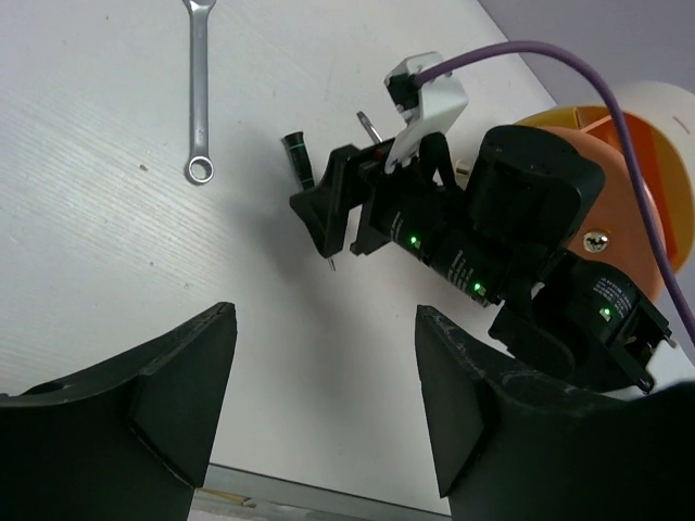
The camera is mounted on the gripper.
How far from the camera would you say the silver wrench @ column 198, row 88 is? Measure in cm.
~38.2 cm
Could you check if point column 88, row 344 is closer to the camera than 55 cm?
yes
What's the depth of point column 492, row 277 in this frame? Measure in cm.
~28.2 cm
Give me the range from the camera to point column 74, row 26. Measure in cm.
~32.9 cm
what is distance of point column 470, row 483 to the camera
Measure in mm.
~85 mm
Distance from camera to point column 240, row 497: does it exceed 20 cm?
yes
